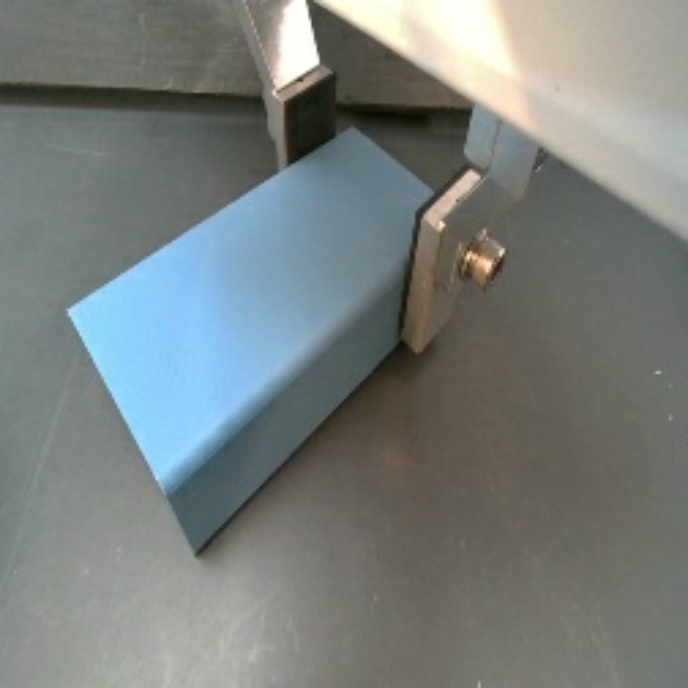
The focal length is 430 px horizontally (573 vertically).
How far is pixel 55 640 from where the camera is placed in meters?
0.097

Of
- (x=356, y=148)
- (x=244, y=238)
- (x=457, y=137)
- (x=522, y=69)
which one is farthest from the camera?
(x=457, y=137)

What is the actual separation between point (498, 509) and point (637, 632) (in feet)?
0.123

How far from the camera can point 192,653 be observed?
97mm

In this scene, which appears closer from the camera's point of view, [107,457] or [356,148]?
[107,457]

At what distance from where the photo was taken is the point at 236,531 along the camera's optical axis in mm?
112

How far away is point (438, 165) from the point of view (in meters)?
0.197

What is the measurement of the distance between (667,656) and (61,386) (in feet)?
0.570

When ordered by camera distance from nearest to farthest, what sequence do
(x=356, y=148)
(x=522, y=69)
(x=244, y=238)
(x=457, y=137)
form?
(x=522, y=69) → (x=244, y=238) → (x=356, y=148) → (x=457, y=137)

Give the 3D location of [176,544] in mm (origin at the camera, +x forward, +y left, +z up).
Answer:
(109, 44, -39)

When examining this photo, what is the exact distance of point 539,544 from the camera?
0.115 meters

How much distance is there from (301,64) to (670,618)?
159 millimetres

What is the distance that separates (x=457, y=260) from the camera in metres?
0.119

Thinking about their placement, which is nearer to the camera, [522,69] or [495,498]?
[522,69]

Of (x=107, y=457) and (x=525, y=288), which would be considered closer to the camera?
(x=107, y=457)

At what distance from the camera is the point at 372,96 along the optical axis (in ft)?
0.672

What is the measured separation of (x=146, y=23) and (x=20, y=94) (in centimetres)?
6.8

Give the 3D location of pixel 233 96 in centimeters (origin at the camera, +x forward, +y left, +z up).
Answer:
(20.7, 5.4, 9.1)

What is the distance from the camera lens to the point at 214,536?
0.110 m

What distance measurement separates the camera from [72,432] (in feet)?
0.400

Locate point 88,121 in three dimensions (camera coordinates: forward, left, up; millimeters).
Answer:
(199, 121, 79)

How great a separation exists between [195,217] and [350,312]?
0.087 metres

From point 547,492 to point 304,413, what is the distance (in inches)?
2.81
